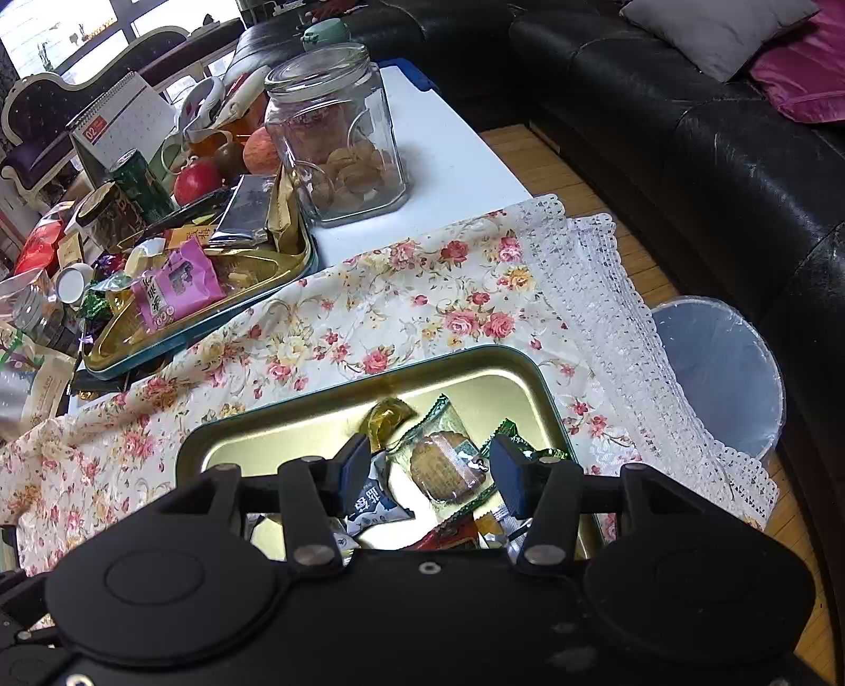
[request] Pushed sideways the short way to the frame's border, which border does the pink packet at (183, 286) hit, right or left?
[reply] Left
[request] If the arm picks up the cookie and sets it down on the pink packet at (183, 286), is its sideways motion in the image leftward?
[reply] Yes
